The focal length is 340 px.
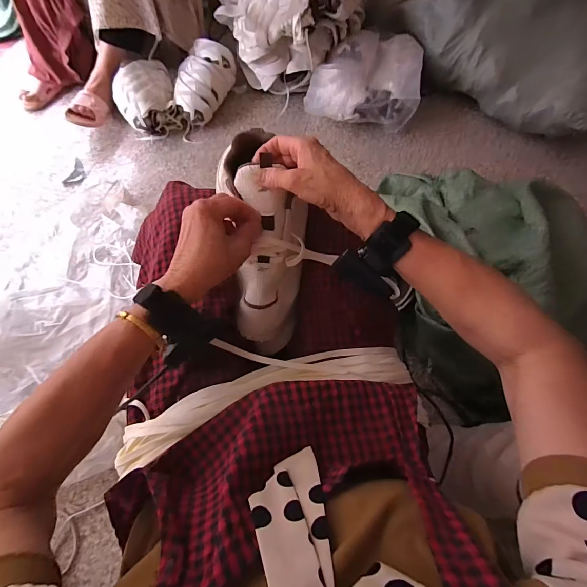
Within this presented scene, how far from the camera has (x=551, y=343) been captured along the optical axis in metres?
0.271

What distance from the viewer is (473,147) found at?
1.123 metres

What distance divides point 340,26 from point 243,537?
131.3cm

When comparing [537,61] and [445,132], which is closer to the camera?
[537,61]

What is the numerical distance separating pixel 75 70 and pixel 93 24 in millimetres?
192

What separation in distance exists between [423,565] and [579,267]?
31.62 inches

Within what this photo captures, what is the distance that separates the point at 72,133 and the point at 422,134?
1.206 meters

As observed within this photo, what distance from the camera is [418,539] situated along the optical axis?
220mm

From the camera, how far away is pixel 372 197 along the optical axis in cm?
33.3

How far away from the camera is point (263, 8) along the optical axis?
0.947m

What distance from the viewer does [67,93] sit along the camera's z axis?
3.897 ft

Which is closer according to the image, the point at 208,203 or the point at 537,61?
the point at 208,203

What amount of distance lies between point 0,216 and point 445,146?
1.378 m

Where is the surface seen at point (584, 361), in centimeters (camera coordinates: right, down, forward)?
(23.2, 5.4, 27.0)

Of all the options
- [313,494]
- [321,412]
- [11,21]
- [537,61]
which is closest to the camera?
[313,494]

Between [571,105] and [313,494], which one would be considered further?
[571,105]

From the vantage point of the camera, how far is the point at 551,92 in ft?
3.240

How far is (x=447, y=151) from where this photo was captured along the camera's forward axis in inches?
44.02

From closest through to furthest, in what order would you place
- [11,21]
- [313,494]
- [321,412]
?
1. [313,494]
2. [321,412]
3. [11,21]

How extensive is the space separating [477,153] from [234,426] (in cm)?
118.1

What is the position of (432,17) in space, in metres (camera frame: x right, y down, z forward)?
(0.449, -0.892, 1.092)

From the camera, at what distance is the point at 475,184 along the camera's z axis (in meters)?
0.866

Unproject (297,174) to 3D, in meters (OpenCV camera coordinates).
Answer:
(0.004, -0.123, 0.348)
